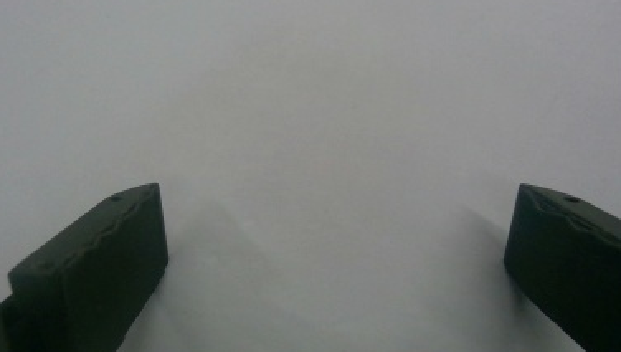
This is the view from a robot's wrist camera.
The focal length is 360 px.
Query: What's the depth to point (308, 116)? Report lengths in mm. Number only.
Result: 119
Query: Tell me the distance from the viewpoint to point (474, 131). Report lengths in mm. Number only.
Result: 117
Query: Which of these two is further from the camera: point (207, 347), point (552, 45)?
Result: point (552, 45)
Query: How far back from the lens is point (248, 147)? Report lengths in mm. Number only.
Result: 113
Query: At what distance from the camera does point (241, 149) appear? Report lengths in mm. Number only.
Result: 112
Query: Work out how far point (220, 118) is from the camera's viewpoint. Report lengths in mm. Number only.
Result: 118
